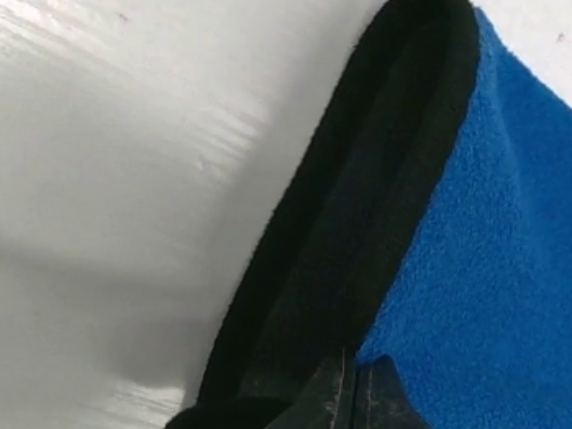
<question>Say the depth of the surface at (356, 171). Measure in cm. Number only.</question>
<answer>16.1</answer>
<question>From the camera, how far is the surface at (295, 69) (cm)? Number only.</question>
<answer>16.8</answer>
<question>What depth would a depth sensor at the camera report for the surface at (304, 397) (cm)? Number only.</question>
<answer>10.9</answer>
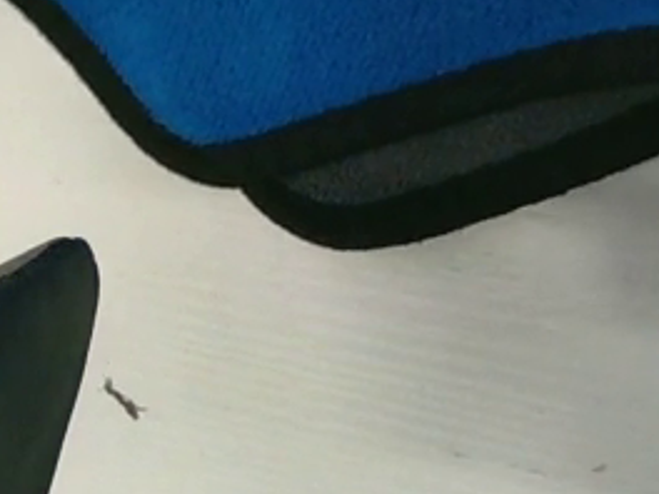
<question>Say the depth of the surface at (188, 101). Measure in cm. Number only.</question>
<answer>18.5</answer>
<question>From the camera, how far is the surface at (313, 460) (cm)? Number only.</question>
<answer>22.9</answer>
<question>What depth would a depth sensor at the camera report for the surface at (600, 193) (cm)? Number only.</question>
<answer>17.7</answer>
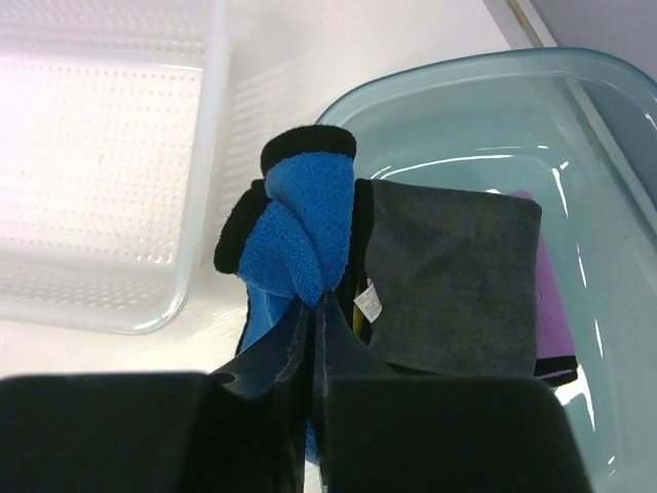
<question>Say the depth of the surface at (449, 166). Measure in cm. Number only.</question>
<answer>35.1</answer>
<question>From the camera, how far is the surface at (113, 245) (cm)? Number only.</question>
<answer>36.8</answer>
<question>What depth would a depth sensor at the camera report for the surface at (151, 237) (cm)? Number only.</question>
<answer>36.6</answer>
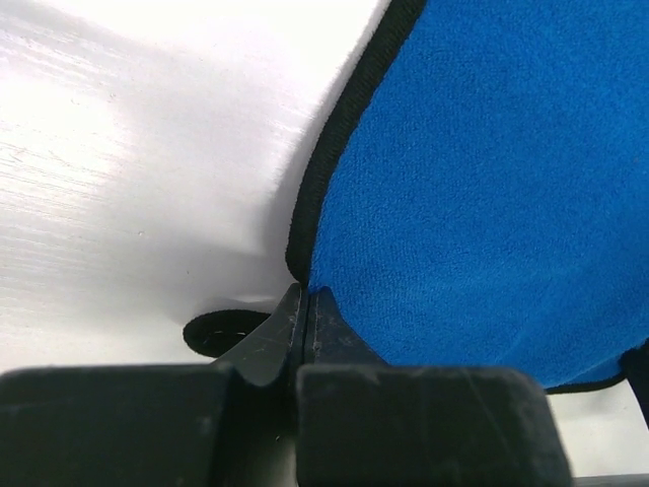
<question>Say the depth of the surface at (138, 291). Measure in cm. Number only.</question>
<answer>13.6</answer>
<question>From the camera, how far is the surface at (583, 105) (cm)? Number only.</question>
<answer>14.5</answer>
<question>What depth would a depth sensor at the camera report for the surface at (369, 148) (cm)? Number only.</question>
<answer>13.3</answer>
